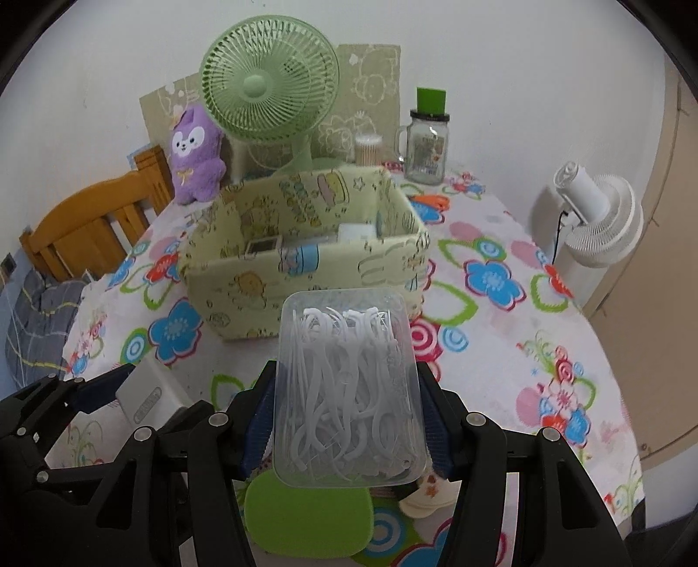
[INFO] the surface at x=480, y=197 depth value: 43.6 cm
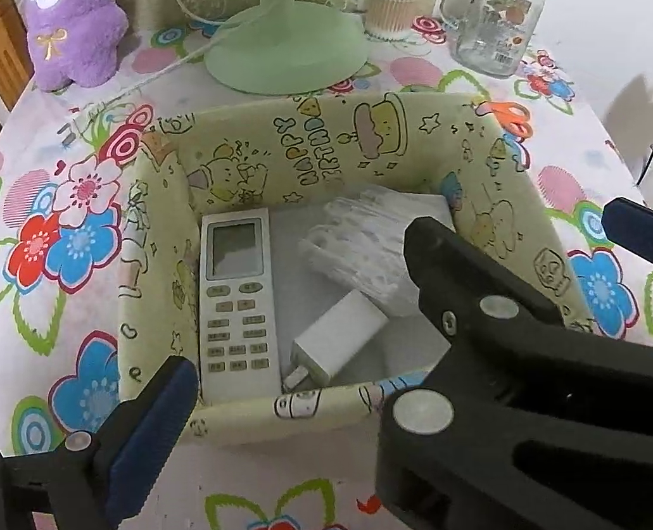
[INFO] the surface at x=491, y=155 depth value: 19.8 cm
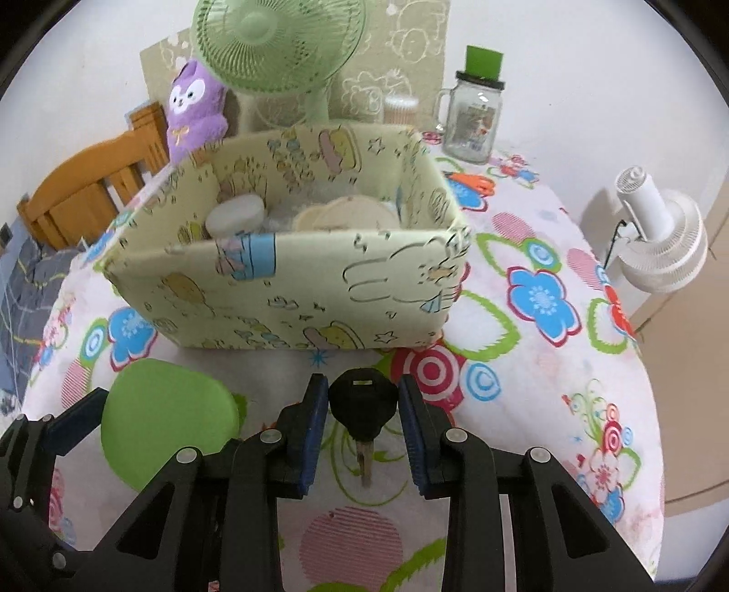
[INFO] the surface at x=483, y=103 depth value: 28.1 cm
